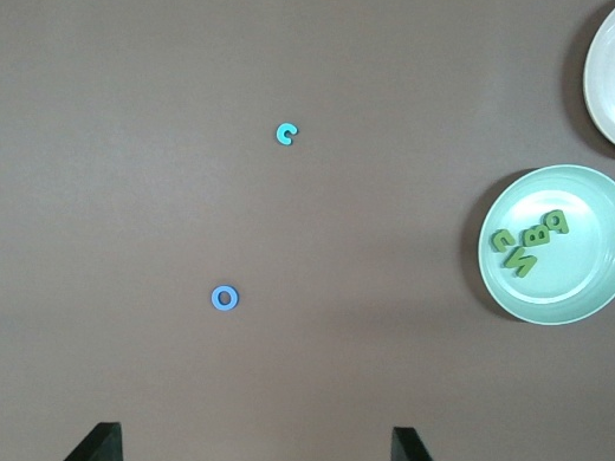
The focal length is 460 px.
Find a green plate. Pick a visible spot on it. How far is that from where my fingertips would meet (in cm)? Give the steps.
Where the fingertips would meet: pixel (257, 448), depth ≈ 16.4 cm
Green plate: pixel (560, 235), depth ≈ 57.6 cm
Forward = object depth - fingertip depth = 57.6 - 16.4 = 41.2 cm
Right of the fingertips ≈ 35.7 cm
Down from the fingertips ≈ -11.3 cm
Total distance = √(forward² + right² + down²) = √(41.2² + 35.7² + (-11.3)²) = 55.7 cm
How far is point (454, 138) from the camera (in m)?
0.56
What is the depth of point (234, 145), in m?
0.56
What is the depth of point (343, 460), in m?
0.63
